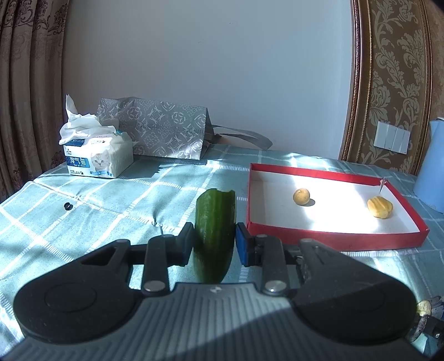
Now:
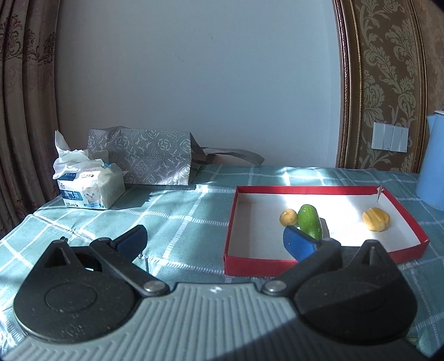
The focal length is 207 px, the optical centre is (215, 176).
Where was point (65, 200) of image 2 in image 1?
[70, 168]
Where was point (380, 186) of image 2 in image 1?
[383, 179]
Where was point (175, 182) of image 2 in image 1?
[187, 156]
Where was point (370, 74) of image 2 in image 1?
[379, 75]
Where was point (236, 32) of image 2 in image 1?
[253, 20]
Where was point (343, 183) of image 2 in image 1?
[348, 173]
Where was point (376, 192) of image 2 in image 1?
[379, 183]
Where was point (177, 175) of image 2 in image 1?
[189, 149]
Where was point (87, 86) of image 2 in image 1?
[96, 59]
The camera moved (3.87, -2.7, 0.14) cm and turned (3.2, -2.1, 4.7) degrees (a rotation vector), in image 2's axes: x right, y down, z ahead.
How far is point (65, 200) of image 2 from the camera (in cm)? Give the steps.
Match in image 1: (70, 168)
Lens distortion: too large to triangulate
Depth ~ 37.4 cm
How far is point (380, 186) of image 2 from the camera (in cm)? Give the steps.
Match in image 1: (383, 179)
Lens distortion: too large to triangulate
Depth ~ 32.8 cm
